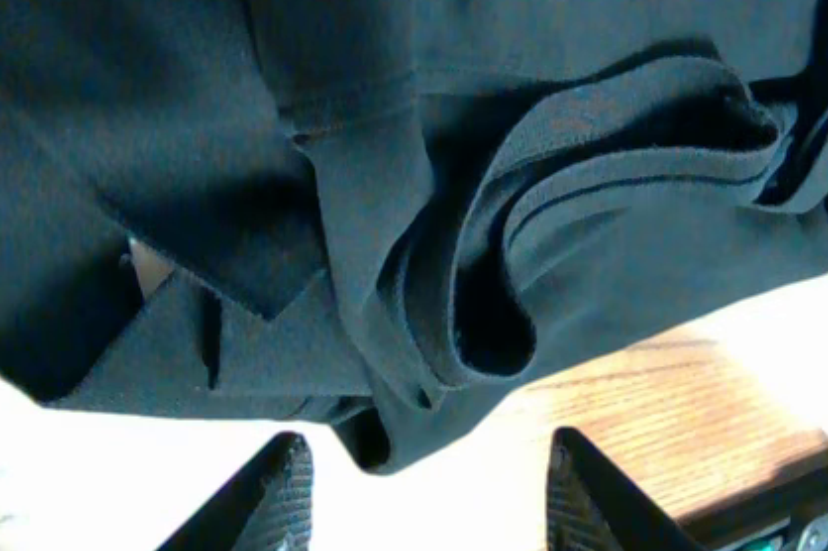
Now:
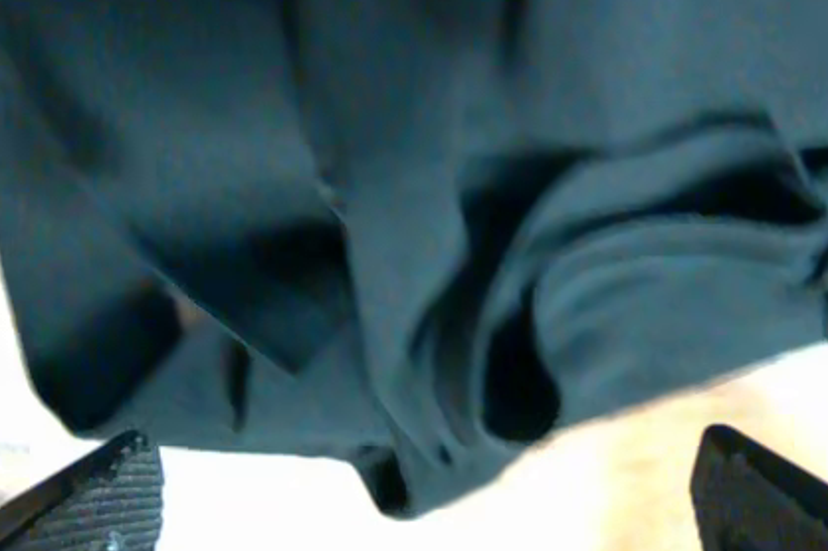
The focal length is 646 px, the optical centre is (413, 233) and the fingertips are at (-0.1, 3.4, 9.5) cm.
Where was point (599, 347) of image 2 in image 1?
[566, 290]
